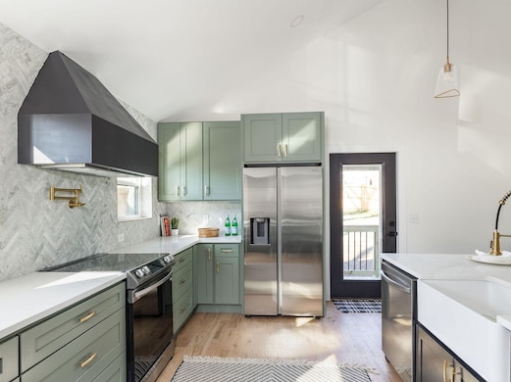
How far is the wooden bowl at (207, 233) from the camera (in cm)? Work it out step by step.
Endpoints: (198, 233), (219, 232)
Physical size ~ 27.4 cm
Size in the image = sqrt((219 - 198)**2 + (233 - 232)**2) = 21 px
Focal length ~ 300 px
Depth = focal length * physical size / size in the image = 300 * 27.4 / 21 = 391.4 cm
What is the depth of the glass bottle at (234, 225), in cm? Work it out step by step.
Endpoints: (234, 215), (234, 235)
Physical size ~ 26.9 cm
Size in the image = 235 - 215 = 20 px
Depth = focal length * physical size / size in the image = 300 * 26.9 / 20 = 403.5 cm
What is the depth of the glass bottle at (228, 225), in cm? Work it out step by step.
Endpoints: (228, 216), (228, 236)
Physical size ~ 26.7 cm
Size in the image = 236 - 216 = 20 px
Depth = focal length * physical size / size in the image = 300 * 26.7 / 20 = 400.5 cm
